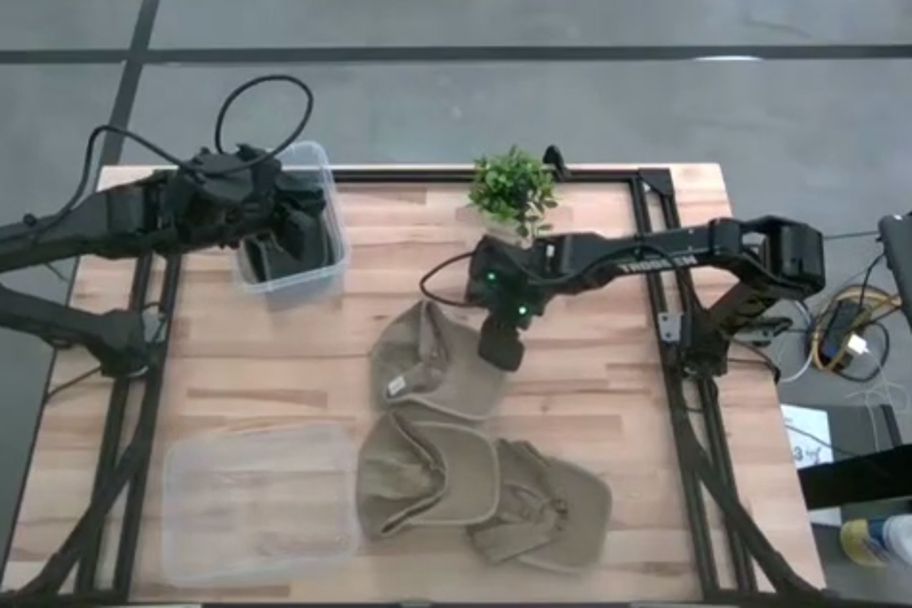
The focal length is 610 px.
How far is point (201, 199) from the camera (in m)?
0.63
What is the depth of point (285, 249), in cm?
73.3
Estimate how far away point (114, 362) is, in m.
0.91
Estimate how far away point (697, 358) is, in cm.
90.5
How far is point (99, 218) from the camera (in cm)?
64.3
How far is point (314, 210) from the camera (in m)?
0.80
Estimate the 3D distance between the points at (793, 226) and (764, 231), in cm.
3.0
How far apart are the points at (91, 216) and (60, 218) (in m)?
0.04
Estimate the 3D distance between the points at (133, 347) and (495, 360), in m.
0.53
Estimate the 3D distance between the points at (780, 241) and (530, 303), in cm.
31.7
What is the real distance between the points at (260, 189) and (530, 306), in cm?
41.7
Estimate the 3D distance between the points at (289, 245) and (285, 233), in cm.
1.4
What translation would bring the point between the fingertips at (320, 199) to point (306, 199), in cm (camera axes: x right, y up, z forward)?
-1.8, 0.0, 0.1
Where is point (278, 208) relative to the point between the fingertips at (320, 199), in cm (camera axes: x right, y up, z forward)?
-4.2, -2.0, -8.1
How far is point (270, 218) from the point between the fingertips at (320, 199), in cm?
10.2
